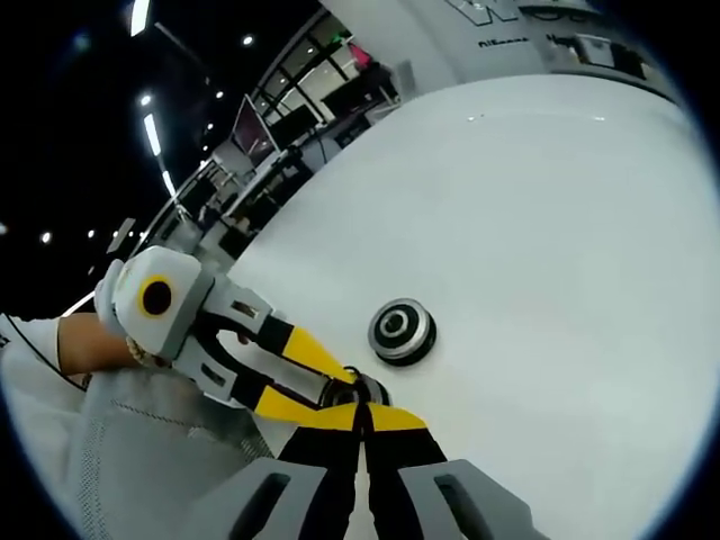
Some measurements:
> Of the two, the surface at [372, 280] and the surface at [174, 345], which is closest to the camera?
The surface at [174, 345].
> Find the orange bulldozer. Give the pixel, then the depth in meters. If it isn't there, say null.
null
